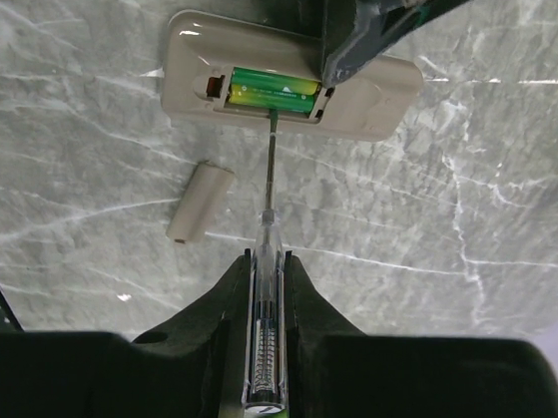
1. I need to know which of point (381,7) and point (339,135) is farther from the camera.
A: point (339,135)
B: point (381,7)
A
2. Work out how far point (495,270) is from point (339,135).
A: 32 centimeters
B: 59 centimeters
A
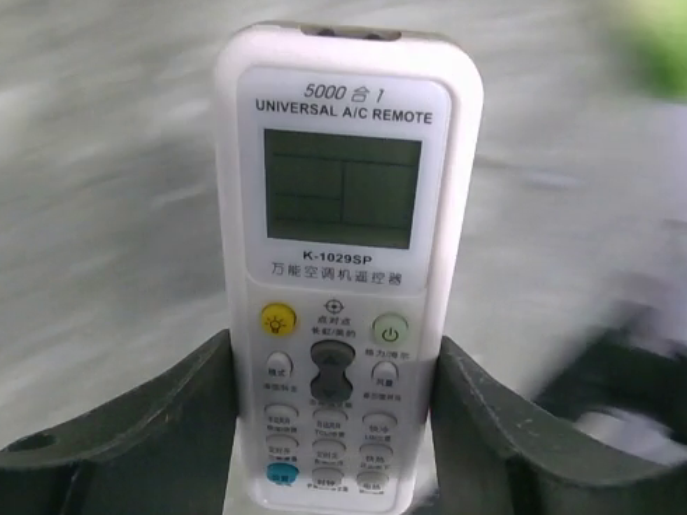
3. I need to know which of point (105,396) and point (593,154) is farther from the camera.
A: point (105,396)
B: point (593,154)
B
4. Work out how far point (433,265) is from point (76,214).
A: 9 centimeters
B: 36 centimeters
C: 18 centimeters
C
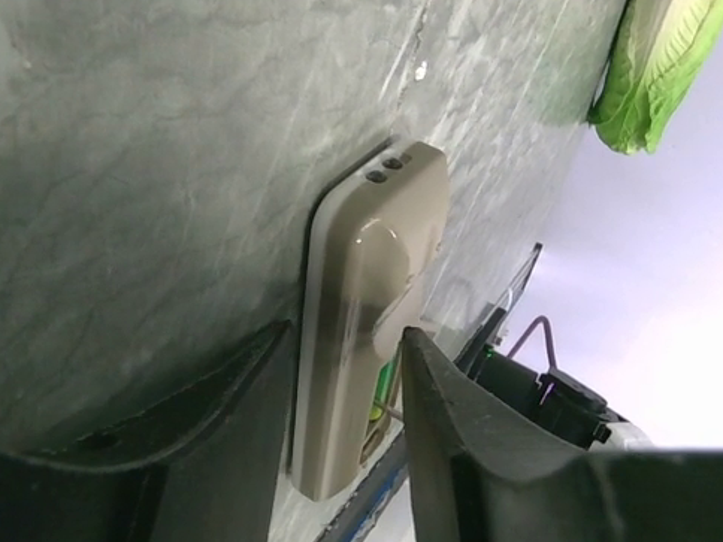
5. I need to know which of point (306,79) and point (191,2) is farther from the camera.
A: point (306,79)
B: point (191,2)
A
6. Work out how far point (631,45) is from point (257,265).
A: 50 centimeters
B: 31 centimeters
A
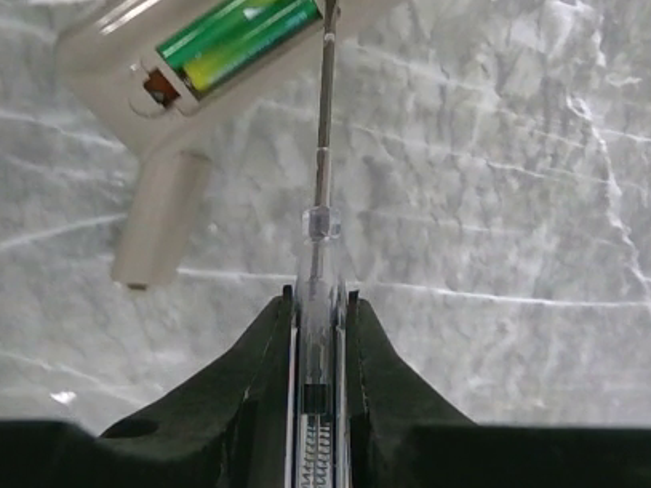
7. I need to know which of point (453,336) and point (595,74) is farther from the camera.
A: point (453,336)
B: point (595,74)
A
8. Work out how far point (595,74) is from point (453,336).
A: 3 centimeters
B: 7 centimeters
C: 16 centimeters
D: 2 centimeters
C
